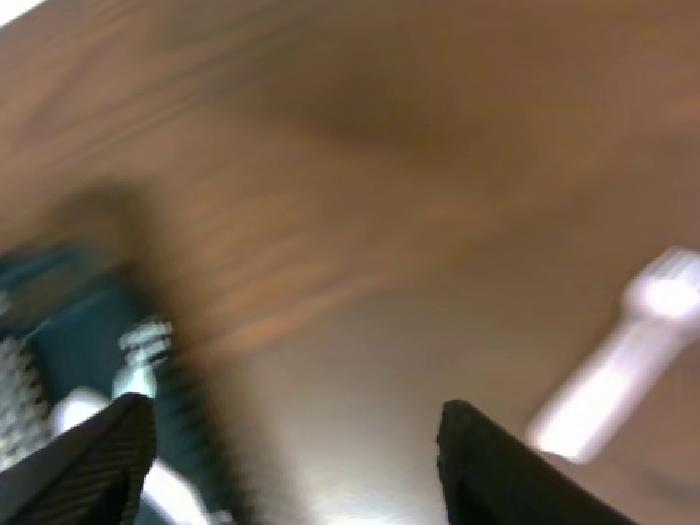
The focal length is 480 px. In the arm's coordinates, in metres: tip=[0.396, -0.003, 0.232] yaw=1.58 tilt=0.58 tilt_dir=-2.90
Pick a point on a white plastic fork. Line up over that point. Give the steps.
White plastic fork: pixel (687, 286)
Spot straight below the gripper: (348, 357)
Error right in the image ≈ 0.220 m
Error up in the image ≈ 0.048 m
Image right, in the arm's axes = (cos(yaw), sin(yaw)) = (cos(1.58), sin(1.58)) = (-0.009, 1.000)
Image up, in the arm's axes = (-sin(yaw), cos(yaw)) = (-1.000, -0.009)
Move = error right × image right + error up × image up = 0.220 × (-0.009, 1.000) + 0.048 × (-1.000, -0.009) = (-0.050, 0.220) m
New position = tip + move = (0.396, -0.003) + (-0.050, 0.220) = (0.346, 0.217) m
Distance to move = √((-0.050)² + 0.220²) = 0.226 m
Lined up already (within 0.02 m)? 0.226 ≥ 0.02, so no
